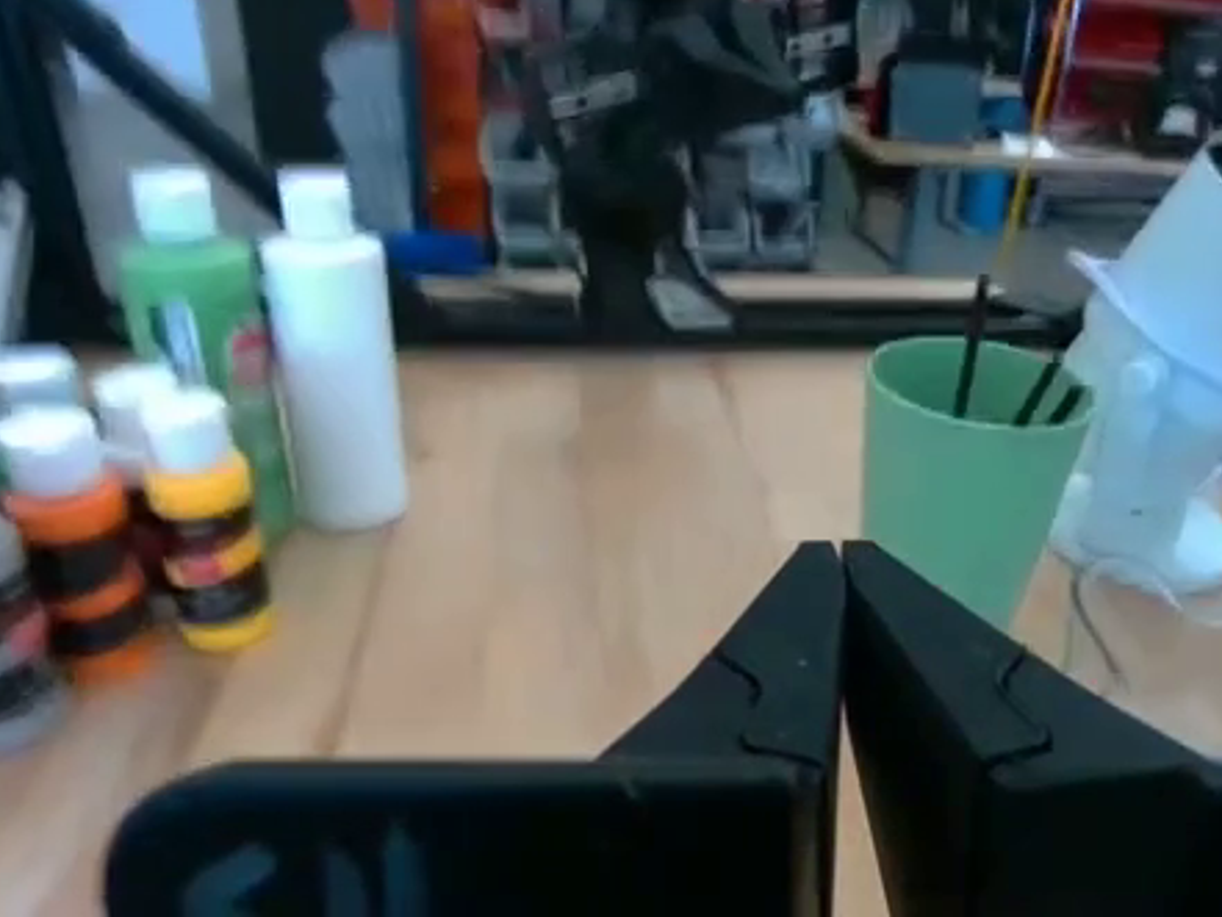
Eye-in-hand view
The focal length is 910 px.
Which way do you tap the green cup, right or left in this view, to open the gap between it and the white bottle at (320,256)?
right

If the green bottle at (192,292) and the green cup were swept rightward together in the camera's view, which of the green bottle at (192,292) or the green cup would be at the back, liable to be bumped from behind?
the green bottle

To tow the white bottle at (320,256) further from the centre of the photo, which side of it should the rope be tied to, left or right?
left

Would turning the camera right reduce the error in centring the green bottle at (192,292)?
no

